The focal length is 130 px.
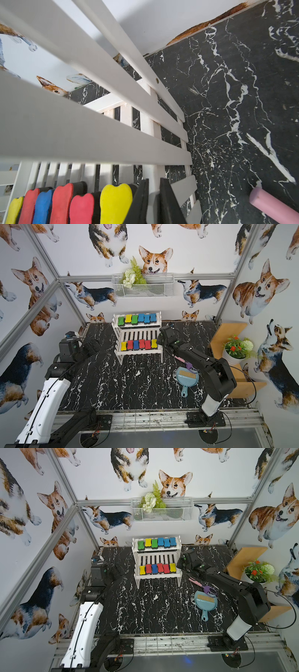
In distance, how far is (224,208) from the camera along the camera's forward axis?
0.642ft

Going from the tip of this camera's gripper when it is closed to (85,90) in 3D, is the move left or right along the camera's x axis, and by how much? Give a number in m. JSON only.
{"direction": "left", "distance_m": 0.260}

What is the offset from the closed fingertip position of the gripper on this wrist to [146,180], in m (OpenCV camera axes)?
(-0.011, -0.008, -0.007)

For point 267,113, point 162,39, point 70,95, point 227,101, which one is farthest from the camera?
point 70,95

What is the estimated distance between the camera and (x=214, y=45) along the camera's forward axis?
296 mm

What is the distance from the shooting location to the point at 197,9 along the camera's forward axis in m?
0.316

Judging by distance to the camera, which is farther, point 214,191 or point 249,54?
point 249,54

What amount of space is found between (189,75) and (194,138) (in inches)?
5.71

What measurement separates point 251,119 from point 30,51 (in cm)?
61.0

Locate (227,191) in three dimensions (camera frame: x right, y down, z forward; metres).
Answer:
(0.129, 0.123, 0.201)

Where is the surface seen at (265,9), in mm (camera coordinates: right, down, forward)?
(254, -207, 264)

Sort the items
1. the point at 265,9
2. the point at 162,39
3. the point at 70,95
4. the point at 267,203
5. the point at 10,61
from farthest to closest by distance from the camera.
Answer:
the point at 70,95 → the point at 10,61 → the point at 162,39 → the point at 265,9 → the point at 267,203

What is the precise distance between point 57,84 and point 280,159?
2.335 feet

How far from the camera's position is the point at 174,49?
1.157ft

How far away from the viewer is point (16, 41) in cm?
37.6

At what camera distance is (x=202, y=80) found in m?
0.284

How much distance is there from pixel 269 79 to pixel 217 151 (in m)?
0.157

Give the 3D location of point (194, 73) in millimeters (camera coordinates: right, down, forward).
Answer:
(108, -87, 300)

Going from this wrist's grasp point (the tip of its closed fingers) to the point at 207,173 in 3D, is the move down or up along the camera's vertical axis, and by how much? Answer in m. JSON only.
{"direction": "down", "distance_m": 0.053}

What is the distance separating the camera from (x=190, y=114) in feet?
0.895

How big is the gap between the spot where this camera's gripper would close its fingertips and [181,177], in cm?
17.1

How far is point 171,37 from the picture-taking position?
1.238 ft

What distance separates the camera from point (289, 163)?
177 mm

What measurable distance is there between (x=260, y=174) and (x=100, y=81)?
0.256 m

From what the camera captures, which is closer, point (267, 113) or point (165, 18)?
point (267, 113)

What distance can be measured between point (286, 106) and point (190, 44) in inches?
9.41

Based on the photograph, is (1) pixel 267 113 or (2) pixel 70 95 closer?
(1) pixel 267 113
